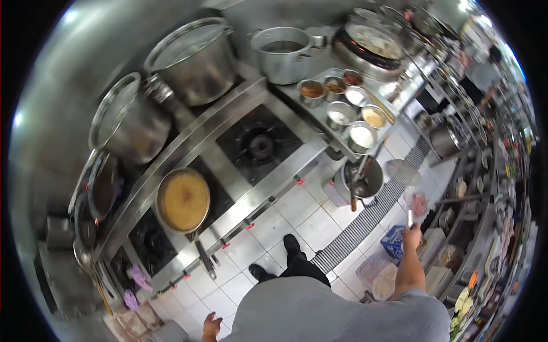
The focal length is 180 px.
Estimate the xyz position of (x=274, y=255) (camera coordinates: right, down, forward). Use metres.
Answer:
(-0.013, 0.646, 1.419)

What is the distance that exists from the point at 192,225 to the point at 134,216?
48.9 centimetres

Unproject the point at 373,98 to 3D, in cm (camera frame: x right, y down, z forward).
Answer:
(47.8, -40.7, 69.3)

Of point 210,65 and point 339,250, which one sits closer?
point 210,65

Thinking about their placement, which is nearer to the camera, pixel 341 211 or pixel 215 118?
pixel 215 118

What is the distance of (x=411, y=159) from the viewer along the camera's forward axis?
4.985 feet

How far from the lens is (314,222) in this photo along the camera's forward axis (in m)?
1.440

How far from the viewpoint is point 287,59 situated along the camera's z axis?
2.077 feet

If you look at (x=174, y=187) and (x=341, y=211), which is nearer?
(x=174, y=187)

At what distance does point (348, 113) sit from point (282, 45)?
48.9 centimetres

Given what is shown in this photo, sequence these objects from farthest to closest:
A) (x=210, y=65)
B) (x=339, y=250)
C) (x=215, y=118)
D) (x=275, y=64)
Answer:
1. (x=339, y=250)
2. (x=215, y=118)
3. (x=275, y=64)
4. (x=210, y=65)

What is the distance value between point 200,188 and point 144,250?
0.587 metres

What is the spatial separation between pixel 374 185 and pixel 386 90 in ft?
2.063

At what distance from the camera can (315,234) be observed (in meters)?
1.429

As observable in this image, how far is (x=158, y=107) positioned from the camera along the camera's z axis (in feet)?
2.176

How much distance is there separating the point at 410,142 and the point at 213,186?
2141 millimetres

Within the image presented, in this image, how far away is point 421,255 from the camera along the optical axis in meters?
1.002

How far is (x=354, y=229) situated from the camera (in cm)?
145.1

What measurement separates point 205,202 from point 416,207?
188.3 cm

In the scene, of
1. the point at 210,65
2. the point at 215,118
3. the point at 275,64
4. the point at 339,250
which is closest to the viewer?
the point at 210,65

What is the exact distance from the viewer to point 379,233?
142.0 centimetres

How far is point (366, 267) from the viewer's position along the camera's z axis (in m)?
1.210

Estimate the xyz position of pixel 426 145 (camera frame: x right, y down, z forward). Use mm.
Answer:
(1852, -440, 1525)
